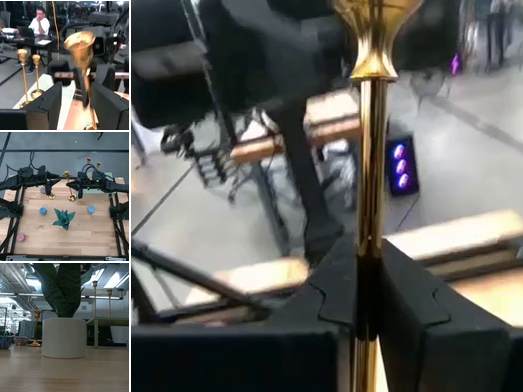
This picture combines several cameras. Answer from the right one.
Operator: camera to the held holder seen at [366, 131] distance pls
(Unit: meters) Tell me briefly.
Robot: Maybe 0.09 meters.
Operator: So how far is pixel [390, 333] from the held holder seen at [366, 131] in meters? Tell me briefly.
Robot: Close to 0.05 meters.
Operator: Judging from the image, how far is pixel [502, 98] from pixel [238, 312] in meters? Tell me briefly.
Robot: Somewhere around 4.59 meters.
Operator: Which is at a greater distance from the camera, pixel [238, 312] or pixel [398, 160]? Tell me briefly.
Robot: I'd go with pixel [398, 160].
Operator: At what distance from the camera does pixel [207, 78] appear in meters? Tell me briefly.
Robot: It's 0.18 meters away.
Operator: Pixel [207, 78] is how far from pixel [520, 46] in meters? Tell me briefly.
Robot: The distance is about 6.32 meters.
